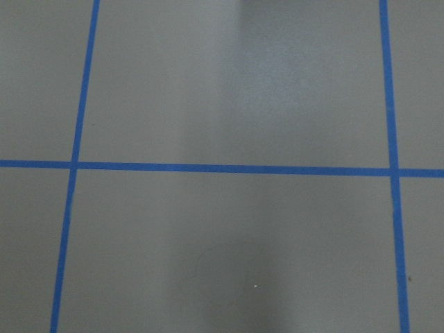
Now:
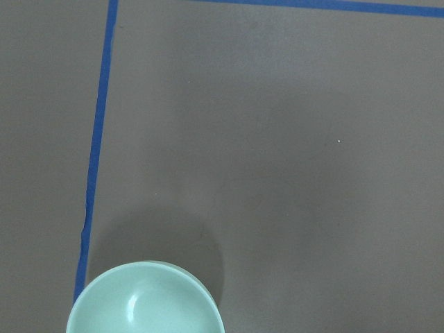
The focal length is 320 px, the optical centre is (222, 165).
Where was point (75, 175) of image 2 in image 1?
[28, 322]
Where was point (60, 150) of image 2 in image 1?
[17, 299]
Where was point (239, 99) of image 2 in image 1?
[162, 253]
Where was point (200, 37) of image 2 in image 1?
[131, 201]
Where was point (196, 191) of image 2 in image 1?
out of view
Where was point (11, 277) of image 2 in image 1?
out of view
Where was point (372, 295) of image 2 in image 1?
out of view
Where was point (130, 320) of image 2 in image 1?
out of view
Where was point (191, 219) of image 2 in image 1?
out of view
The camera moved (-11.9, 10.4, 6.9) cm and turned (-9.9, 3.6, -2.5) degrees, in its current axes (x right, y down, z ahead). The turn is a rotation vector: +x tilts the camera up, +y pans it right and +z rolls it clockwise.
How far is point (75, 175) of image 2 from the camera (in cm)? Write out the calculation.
Match in image 1: (28, 322)
Lens distortion: small
Without the rotation = (28, 322) rotated by (9.9, -3.6, 2.5) degrees = (8, 254)
Disparity in y = 254 − 175 = 79 px
Pixels from centre = 254 − 165 = 89 px
Depth = (focal length × move down − pixels from centre × move ahead) ÷ disparity = (320 × 10.4 − 89 × 6.9) ÷ 79 = (3328 − 614.1) ÷ 79 = 2713.9 ÷ 79 = 34.4 cm
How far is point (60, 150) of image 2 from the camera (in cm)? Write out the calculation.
Match in image 1: (17, 299)
Lens distortion: small
Without the rotation = (17, 299) rotated by (9.9, -3.6, 2.5) degrees = (-5, 233)
Disparity in y = 233 − 150 = 83 px
Pixels from centre = 233 − 165 = 68 px
Depth = (focal length × move down − pixels from centre × move ahead) ÷ disparity = (320 × 10.4 − 68 × 6.9) ÷ 83 = (3328 − 469.2) ÷ 83 = 2858.8 ÷ 83 = 34.4 cm
